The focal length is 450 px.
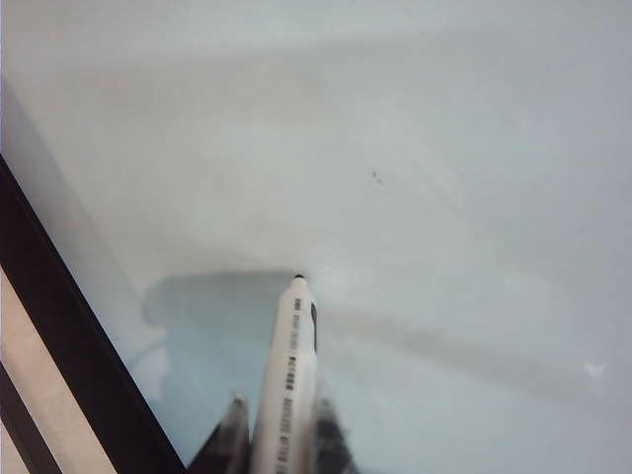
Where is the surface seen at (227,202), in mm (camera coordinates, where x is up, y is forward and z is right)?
(15, 211, -44)

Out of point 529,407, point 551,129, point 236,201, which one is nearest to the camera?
point 551,129

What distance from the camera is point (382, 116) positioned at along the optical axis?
0.502 feet

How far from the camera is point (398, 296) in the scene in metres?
0.166

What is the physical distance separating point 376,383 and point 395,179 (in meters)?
0.084

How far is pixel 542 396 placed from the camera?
0.142 metres

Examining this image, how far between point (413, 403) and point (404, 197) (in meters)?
0.080

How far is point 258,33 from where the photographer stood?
17.7 centimetres

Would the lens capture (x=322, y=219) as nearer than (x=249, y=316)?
Yes

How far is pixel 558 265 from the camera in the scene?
0.430 feet

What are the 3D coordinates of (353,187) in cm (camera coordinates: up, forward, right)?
(1.8, 16.6, 1.2)

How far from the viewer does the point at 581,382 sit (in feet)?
0.441

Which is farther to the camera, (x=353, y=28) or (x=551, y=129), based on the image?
(x=353, y=28)

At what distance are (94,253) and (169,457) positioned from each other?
5.80 inches

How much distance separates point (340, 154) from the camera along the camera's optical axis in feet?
0.545

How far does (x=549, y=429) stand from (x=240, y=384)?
150mm

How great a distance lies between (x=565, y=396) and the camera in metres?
0.138
